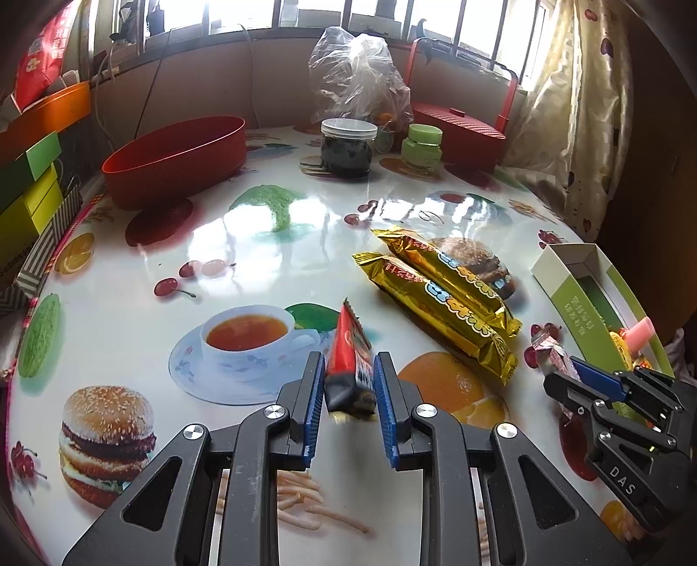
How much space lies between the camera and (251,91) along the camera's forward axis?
390 millimetres

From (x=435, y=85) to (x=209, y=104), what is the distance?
493mm

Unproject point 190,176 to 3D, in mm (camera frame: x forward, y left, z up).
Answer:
(237, 171, 128)

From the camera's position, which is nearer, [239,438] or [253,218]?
[239,438]

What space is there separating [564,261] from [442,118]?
11.90 inches

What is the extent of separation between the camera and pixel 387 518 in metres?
0.097

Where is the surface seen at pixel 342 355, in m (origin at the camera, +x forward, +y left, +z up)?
(0.114, 0.002, -0.027)

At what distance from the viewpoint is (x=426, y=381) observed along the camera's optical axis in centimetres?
14.9

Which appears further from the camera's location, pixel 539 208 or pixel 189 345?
pixel 539 208

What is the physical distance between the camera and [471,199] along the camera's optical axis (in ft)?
1.027

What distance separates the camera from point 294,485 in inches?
4.17

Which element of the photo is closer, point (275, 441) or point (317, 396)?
point (275, 441)

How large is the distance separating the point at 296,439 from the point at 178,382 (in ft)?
0.336

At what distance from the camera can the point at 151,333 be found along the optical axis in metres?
0.146

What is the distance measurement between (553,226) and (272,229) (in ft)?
1.299

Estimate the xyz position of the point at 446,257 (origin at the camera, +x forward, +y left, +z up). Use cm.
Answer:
(18.9, -7.4, 2.6)

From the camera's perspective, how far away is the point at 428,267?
0.628ft

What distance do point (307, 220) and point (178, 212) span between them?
142mm

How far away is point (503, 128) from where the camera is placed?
0.414 m

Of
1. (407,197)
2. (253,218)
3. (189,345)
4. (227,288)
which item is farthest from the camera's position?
(407,197)

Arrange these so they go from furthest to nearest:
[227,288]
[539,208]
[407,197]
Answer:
[539,208], [407,197], [227,288]

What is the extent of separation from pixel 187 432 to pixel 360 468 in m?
0.089

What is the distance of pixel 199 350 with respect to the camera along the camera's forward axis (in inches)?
5.72
